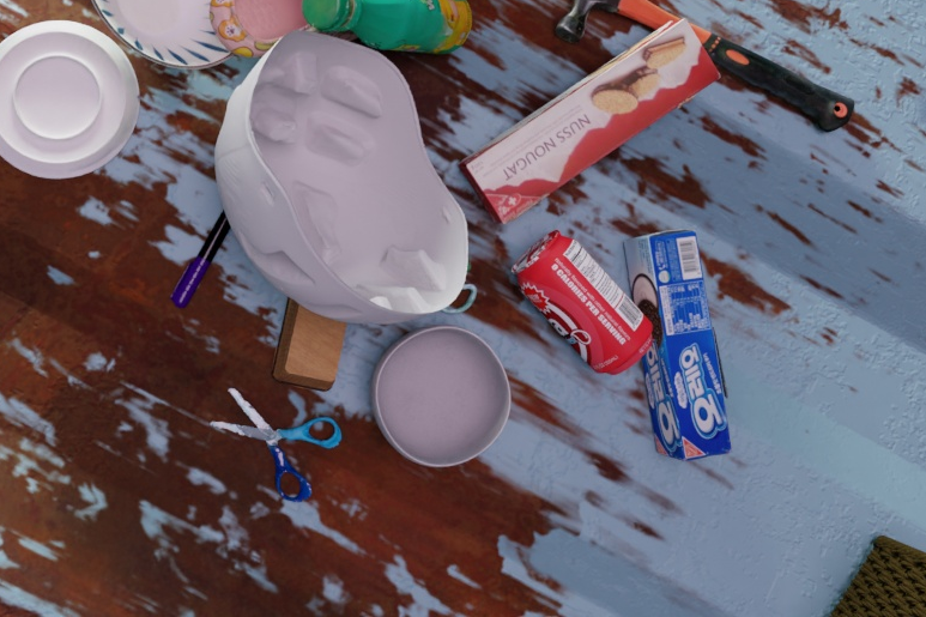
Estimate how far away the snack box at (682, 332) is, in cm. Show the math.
Edges: (661, 232), (696, 459)
Physical size ≈ 23.2 cm
Size in pixels = √((696 - 661)² + (459 - 232)²) = 230 px
Focal length ≈ 1100 px
Depth = focal length · physical size / size in pixels = 1100 · 23.2 / 230 = 111.0 cm
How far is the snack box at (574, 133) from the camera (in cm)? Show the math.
Edges: (480, 196), (701, 44)
Physical size ≈ 27.2 cm
Size in pixels = √((701 - 480)² + (196 - 44)²) = 268 px
Depth = focal length · physical size / size in pixels = 1100 · 27.2 / 268 = 111.6 cm
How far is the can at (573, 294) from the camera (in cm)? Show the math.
Edges: (531, 247), (637, 361)
Physical size ≈ 15.6 cm
Size in pixels = √((637 - 531)² + (361 - 247)²) = 156 px
Depth = focal length · physical size / size in pixels = 1100 · 15.6 / 156 = 110.0 cm
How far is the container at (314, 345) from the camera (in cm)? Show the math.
Edges: (316, 314), (301, 387)
Physical size ≈ 7.2 cm
Size in pixels = √((316 - 301)² + (387 - 314)²) = 75 px
Depth = focal length · physical size / size in pixels = 1100 · 7.2 / 75 = 105.6 cm
